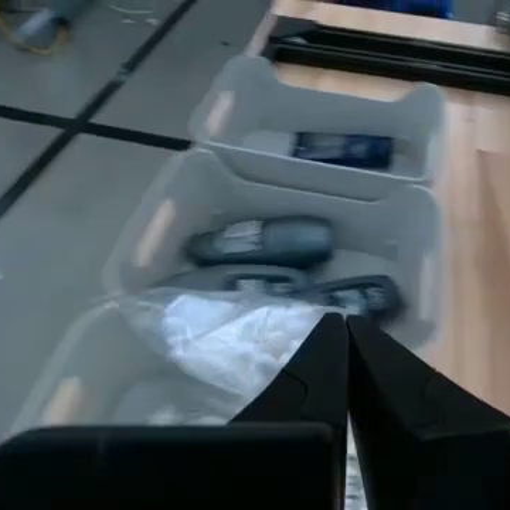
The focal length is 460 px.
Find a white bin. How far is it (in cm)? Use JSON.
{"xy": [251, 106], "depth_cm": 45.0}
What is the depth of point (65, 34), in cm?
224.5
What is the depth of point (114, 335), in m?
0.262
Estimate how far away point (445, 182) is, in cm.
45.2
